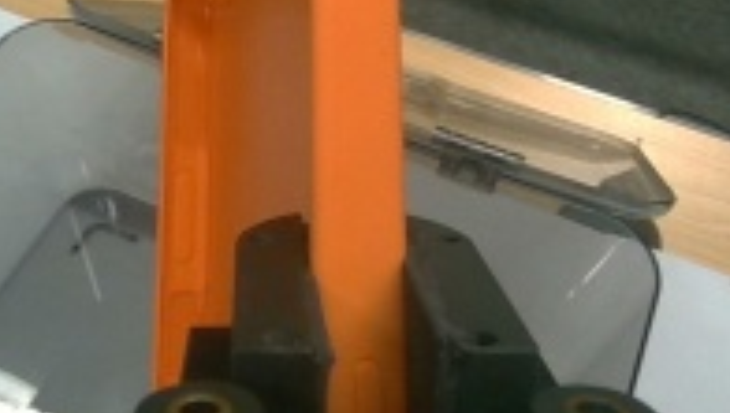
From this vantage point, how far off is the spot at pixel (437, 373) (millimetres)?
~77 millimetres
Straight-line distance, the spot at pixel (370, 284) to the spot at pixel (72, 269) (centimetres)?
~27.0 centimetres
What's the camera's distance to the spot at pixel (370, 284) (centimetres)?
~9.3 centimetres
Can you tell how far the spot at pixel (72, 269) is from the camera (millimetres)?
~332 millimetres
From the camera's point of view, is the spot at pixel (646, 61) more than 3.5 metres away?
no
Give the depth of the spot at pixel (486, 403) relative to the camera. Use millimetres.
~75 millimetres
